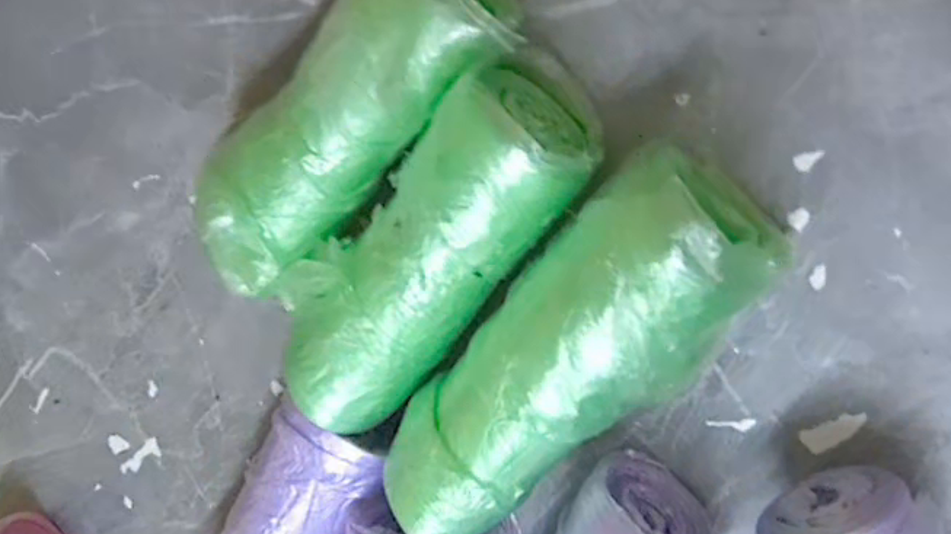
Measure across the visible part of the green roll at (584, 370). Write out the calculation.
True size ~ 3.7 cm
Edges: (503, 300), (632, 412)
Apparent size = sqrt((632 - 503)**2 + (412 - 300)**2) = 171 px
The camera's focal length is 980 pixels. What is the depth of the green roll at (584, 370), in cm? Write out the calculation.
Distance from the camera = focal length * true size / apparent size = 980 * 3.7 / 171 = 21.2 cm
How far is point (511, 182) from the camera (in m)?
0.221
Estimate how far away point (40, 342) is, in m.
0.362
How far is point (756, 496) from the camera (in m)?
0.248
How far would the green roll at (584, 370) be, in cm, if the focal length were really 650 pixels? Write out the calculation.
Distance from the camera = focal length * true size / apparent size = 650 * 3.7 / 171 = 14.1 cm
